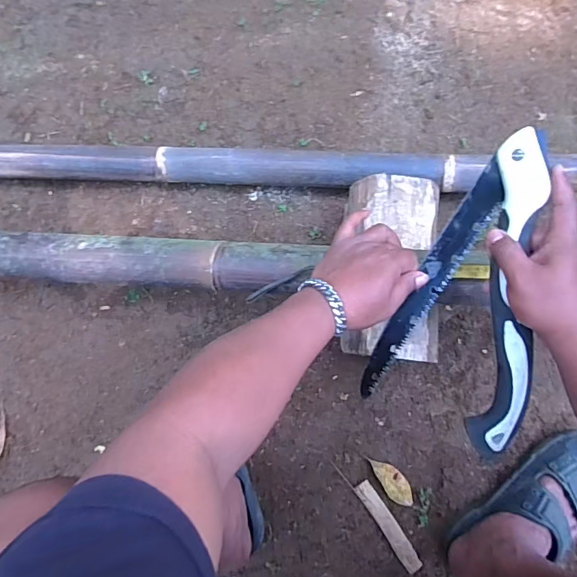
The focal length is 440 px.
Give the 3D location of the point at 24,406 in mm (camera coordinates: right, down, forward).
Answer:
(-443, 199, 728)

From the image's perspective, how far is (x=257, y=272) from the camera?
1.933 ft

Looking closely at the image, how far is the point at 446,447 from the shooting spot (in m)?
0.73

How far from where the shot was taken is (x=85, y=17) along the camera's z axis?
82.5cm

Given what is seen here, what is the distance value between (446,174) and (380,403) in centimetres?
38.9

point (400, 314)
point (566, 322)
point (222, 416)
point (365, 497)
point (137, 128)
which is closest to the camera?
point (222, 416)

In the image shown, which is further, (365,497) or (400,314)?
(365,497)

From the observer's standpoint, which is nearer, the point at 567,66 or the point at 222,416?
the point at 222,416

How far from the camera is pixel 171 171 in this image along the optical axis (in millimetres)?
734

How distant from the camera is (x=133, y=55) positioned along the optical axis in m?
0.82

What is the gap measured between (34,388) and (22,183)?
36.9 centimetres

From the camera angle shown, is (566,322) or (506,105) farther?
(506,105)

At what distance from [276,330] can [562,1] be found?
0.91 meters

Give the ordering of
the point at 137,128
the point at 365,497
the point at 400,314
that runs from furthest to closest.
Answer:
the point at 137,128 → the point at 365,497 → the point at 400,314

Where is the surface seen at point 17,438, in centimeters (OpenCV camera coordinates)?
(-45.1, 24.9, 72.1)

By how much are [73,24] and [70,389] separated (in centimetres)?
69.1

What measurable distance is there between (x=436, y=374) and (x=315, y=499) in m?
0.28

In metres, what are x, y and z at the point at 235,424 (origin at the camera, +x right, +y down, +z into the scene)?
(-0.037, 0.093, 0.304)

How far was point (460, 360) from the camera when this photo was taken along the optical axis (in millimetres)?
751

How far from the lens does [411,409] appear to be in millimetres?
736

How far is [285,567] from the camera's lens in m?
0.70

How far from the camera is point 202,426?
279mm

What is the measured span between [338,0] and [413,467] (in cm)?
86.0
